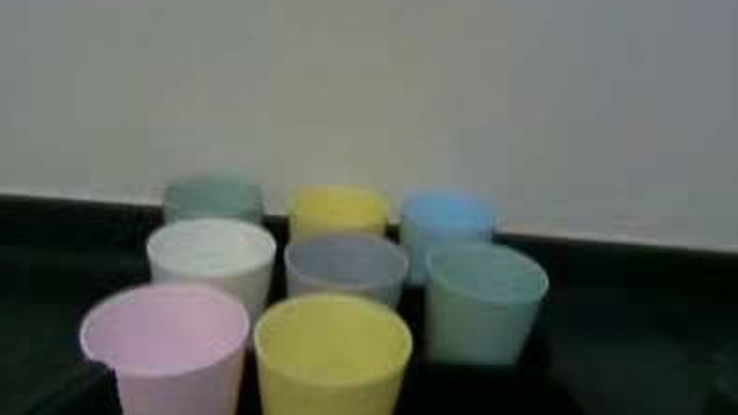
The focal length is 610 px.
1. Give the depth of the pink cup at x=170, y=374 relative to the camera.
25.7 cm
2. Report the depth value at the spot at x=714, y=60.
47.8 cm
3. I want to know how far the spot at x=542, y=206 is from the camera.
51.6 cm
